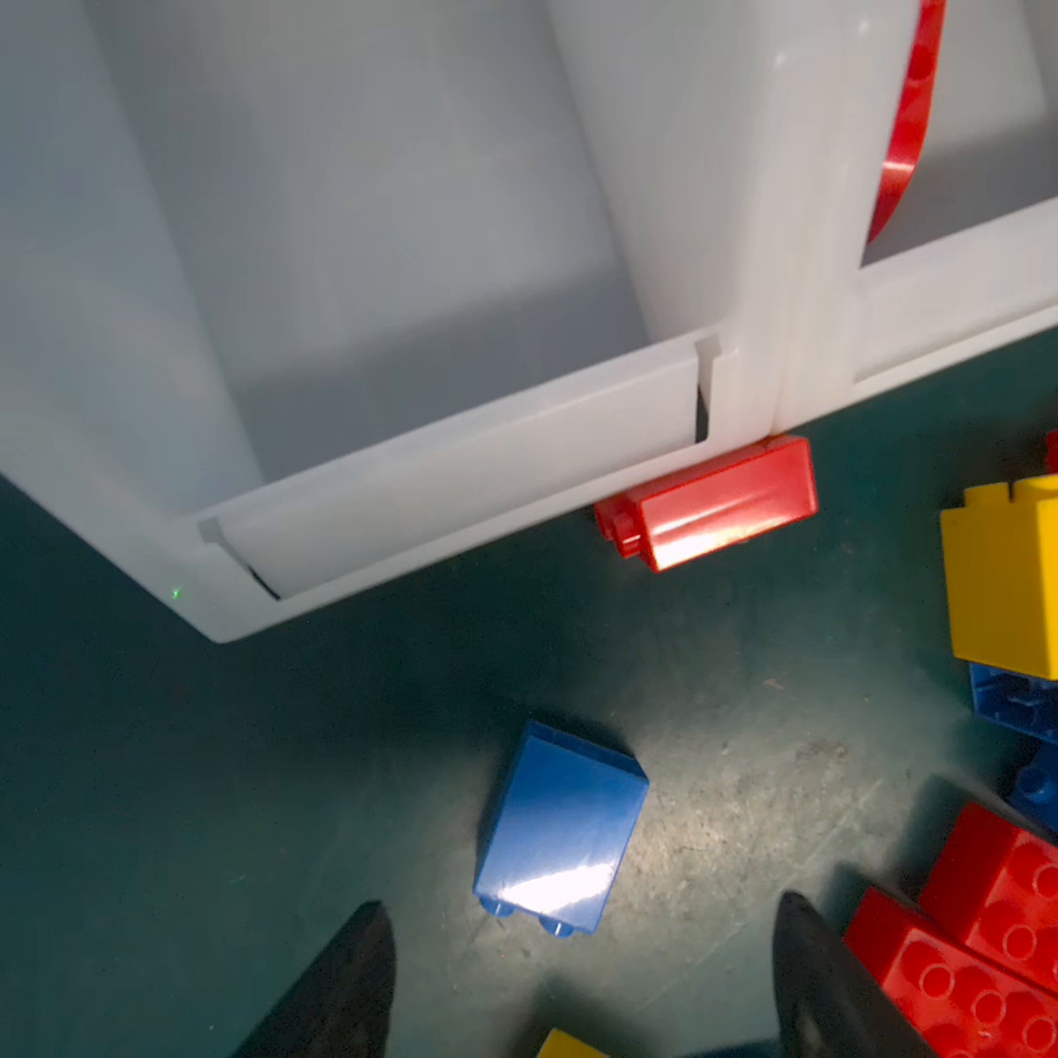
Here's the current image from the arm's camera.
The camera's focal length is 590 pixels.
**Would a gripper nudging the flat red brick at <715, 501> straight to the image's closest side edge push it right or left?**
Right.

**If you rotated this photo by 180 degrees, would the lone blue brick at <561, 825> be the higher of the two, compared with the flat red brick at <715, 501>?**
Yes.

